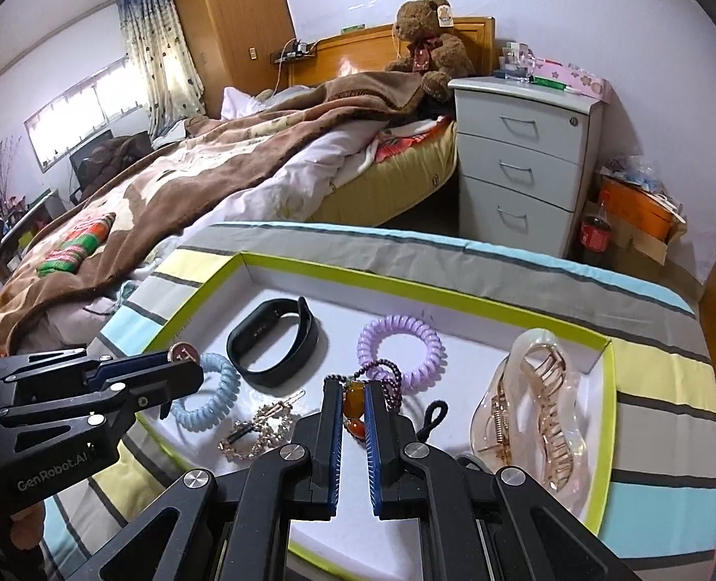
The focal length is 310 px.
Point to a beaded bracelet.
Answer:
(354, 403)

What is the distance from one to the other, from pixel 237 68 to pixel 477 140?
5.533 feet

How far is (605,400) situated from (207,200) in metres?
0.69

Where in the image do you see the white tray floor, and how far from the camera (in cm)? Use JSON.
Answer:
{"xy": [331, 327], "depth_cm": 21.0}

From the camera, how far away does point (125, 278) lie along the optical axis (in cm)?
45.7

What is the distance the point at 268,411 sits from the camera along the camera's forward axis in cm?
16.6

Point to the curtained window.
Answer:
(99, 95)

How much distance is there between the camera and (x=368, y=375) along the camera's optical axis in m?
0.17

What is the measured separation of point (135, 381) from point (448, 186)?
1042mm

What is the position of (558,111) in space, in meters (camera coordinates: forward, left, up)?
(0.542, -0.485, 0.445)

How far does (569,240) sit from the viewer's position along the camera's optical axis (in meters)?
0.76

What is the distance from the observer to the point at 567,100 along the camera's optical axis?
0.53 meters

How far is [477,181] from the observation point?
86.8cm

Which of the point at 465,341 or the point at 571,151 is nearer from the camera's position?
the point at 465,341

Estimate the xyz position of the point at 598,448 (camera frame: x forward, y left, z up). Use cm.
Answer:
(10.0, -11.7, -7.2)

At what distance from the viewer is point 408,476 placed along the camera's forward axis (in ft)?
0.22

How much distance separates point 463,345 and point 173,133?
2643 mm

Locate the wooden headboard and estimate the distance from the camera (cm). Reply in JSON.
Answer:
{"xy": [352, 56], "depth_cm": 133.4}

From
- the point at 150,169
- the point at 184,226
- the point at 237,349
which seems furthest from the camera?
the point at 150,169

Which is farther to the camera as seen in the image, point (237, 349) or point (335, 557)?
point (237, 349)

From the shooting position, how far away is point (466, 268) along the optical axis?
23.5 cm
